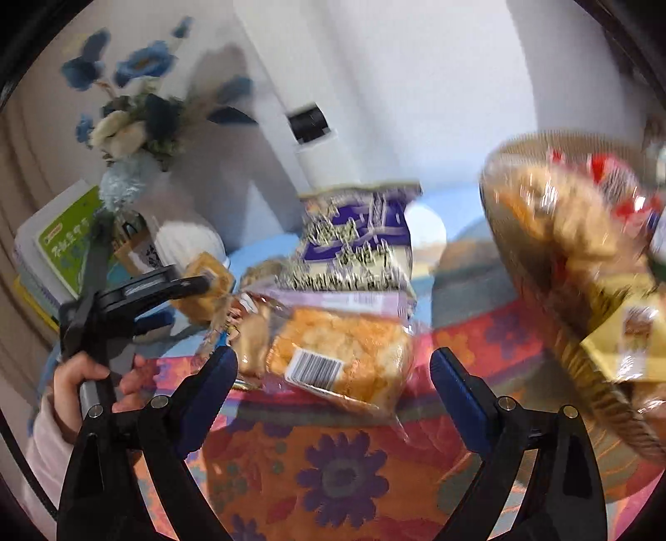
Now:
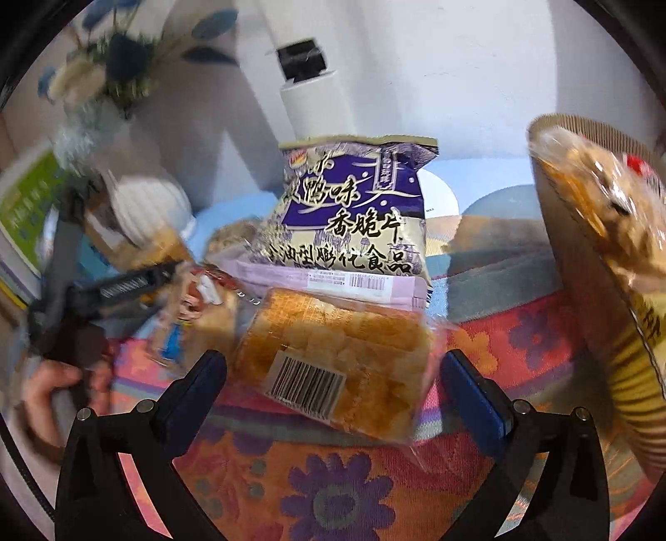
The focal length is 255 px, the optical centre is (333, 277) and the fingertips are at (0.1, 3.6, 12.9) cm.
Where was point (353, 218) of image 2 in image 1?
[353, 250]
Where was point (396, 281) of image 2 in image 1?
[385, 296]
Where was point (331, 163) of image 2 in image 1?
[335, 209]
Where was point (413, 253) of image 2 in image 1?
[399, 273]
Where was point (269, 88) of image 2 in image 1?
[284, 144]
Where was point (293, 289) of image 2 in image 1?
[310, 306]
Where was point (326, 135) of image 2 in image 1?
[333, 184]
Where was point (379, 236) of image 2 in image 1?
[373, 262]
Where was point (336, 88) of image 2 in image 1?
[337, 143]
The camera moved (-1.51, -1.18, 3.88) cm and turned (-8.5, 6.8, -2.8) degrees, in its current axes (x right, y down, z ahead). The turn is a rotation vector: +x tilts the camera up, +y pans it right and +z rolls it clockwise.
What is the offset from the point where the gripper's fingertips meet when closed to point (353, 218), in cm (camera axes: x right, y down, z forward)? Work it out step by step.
Same point in image 1: (353, 250)
Lens distortion: small
With the camera's turn undone = (353, 250) rotated by (8.5, -6.8, 2.8) degrees = (325, 211)
Shift in x = 325 - 353 = -28 px
Pixels from centre = 325 - 333 = -8 px
Depth = (focal length · move right - pixels from centre · move ahead) / shift = (255 · (-1.51) - (-8) · 3.88) / (-28) = (-385.05 - (-31.04)) / (-28) = -354.01 / (-28) = 12.6 cm
Right of the camera = (x - centre x) · depth / focal length = (353 - 333) · 12.6 / 255 = 1.0 cm
Down from the camera = (y - centre y) · depth / focal length = (218 - 277) · 12.6 / 255 = -2.9 cm
Offset = (right, down, depth) - fingertips = (1.0, -2.9, 12.6) - (0.1, 3.6, 12.9) = (0.9, -6.5, -0.3) cm
Between the fingers? no
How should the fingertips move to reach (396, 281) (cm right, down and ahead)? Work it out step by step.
Same point in image 1: (385, 296)
Lens distortion: small
With the camera's turn undone = (385, 296) rotated by (8.5, -6.8, 2.8) degrees = (354, 260)
Shift in x = 354 - 396 = -42 px
Pixels from centre = 354 - 333 = 21 px
Depth = (focal length · move right - pixels from centre · move ahead) / shift = (255 · (-1.51) - 21 · 3.88) / (-42) = (-385.05 - 81.48) / (-42) = -466.53 / (-42) = 11.1 cm
Right of the camera = (x - centre x) · depth / focal length = (396 - 333) · 11.1 / 255 = 2.7 cm
Down from the camera = (y - centre y) · depth / focal length = (281 - 277) · 11.1 / 255 = 0.2 cm
Offset = (right, down, depth) - fingertips = (2.7, 0.2, 11.1) - (0.1, 3.6, 12.9) = (2.6, -3.4, -1.8) cm
Between the fingers? no
